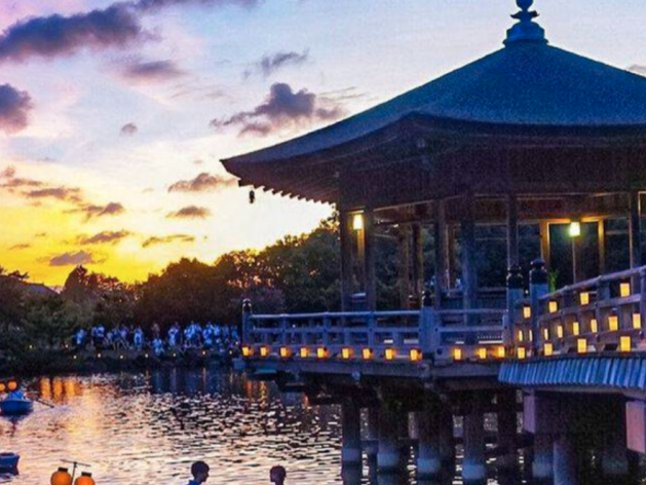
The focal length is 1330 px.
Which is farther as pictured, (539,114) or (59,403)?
(59,403)

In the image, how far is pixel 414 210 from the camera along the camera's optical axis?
3487 centimetres

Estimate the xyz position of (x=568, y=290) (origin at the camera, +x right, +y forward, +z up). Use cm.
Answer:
(439, 2372, -85)

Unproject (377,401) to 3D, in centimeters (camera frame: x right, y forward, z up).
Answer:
(140, 3414, -407)

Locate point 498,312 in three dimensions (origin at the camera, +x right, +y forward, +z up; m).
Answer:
(3.88, 29.31, -1.55)

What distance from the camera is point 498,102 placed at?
108 ft

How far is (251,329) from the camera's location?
3639 cm

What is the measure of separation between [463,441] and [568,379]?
9.13 metres

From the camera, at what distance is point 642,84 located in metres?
34.6

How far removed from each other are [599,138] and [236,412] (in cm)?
3235

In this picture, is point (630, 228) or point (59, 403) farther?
point (59, 403)

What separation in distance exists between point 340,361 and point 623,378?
13.3 m

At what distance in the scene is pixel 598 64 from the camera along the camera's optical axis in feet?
120

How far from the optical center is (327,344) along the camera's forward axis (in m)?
32.9

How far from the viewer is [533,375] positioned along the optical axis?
25.7m

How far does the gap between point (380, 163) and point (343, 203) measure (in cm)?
205

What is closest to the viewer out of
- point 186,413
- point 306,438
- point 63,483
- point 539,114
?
point 63,483

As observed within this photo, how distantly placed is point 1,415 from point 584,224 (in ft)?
106

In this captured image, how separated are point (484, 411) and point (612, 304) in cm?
984

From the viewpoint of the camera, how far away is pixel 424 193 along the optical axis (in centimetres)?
3255

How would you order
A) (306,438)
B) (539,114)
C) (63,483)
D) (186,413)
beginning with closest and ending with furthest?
1. (63,483)
2. (539,114)
3. (306,438)
4. (186,413)

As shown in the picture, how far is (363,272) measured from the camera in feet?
120
